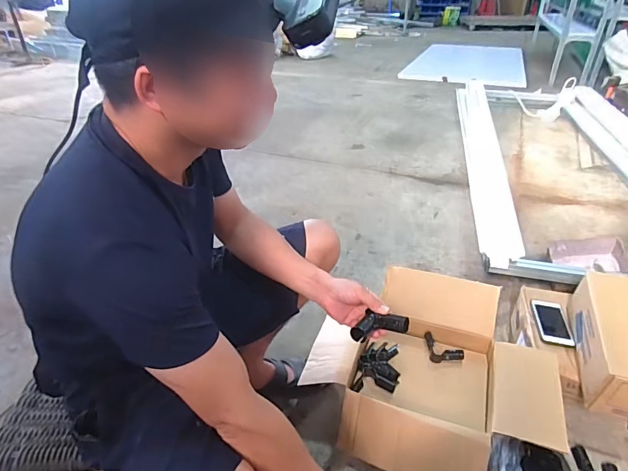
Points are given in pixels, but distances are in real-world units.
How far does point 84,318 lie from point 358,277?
1022 mm

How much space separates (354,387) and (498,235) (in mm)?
751

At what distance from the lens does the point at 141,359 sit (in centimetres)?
54.1

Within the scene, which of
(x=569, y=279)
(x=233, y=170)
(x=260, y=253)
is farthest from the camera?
(x=233, y=170)

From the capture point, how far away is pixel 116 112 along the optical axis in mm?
505

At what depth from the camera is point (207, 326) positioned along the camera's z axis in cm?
57.0

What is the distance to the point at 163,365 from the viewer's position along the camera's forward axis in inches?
21.39

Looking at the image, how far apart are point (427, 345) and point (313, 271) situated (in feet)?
1.450

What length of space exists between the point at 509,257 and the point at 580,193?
3.163 ft

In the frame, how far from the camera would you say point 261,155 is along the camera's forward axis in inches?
93.25

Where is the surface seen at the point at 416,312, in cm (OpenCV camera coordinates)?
(27.7, 21.0, 111.1)

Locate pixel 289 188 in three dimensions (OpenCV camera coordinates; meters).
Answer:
(-0.125, -0.242, 2.096)

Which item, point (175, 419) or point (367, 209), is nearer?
point (175, 419)

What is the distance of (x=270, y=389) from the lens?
1.013m

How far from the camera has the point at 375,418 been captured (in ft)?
2.887

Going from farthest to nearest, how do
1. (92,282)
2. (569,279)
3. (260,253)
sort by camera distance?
(569,279) > (260,253) > (92,282)

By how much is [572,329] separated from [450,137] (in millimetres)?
1675

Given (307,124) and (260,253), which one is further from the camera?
(307,124)

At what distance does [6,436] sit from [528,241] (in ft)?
5.796

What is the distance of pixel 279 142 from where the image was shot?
8.071 feet

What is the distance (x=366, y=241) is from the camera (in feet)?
5.338

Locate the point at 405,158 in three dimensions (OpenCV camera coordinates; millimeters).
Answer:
(508, -428, 2284)
